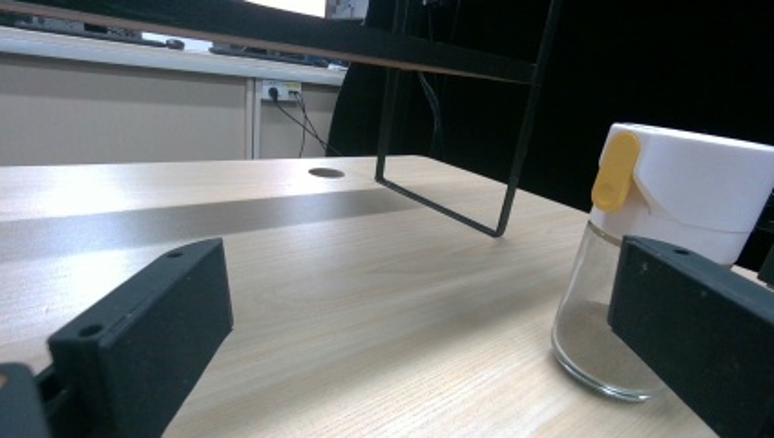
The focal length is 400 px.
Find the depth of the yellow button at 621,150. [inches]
7.1 inches, roughly.
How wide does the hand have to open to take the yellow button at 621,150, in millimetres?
That'd be about 15 millimetres.
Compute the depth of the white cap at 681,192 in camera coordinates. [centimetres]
It's about 17.1 centimetres away.
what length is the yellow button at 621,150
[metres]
0.038 metres end to end.
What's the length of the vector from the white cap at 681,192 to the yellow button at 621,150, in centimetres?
That's roughly 3.0 centimetres.
